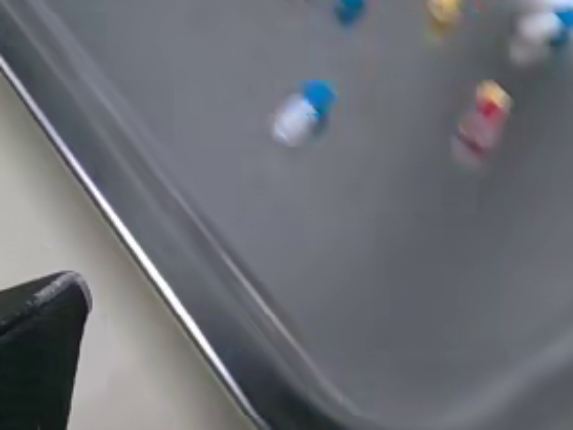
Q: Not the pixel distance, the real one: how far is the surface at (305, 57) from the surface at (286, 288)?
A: 8.0cm
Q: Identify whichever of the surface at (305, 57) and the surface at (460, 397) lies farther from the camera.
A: The surface at (305, 57)
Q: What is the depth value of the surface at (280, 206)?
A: 20.1cm
